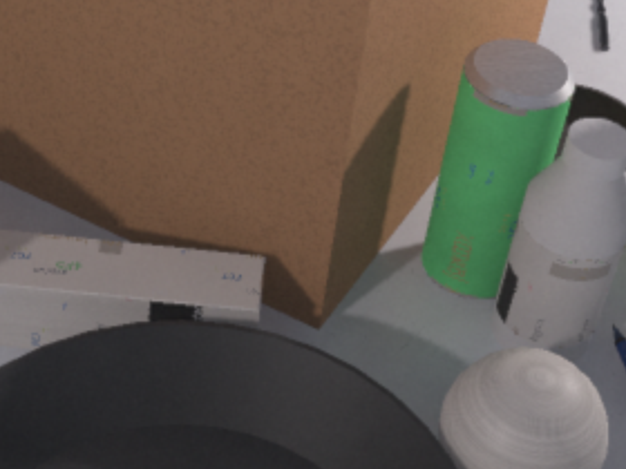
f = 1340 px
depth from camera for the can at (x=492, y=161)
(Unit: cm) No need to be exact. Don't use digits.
Sixty-three centimetres

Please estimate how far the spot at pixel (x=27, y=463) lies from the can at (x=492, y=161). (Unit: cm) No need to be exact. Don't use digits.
Twenty-five centimetres

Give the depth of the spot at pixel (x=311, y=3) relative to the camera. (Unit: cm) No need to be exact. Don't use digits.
Fifty-six centimetres

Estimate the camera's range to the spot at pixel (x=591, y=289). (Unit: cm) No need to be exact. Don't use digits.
Sixty-four centimetres

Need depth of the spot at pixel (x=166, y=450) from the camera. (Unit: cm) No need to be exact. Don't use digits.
Sixty-one centimetres

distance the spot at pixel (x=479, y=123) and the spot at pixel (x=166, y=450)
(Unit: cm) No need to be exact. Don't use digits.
Twenty-one centimetres

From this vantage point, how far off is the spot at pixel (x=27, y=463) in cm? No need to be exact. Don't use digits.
Fifty-nine centimetres

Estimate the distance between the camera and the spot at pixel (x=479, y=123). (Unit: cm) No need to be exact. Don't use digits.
Sixty-two centimetres

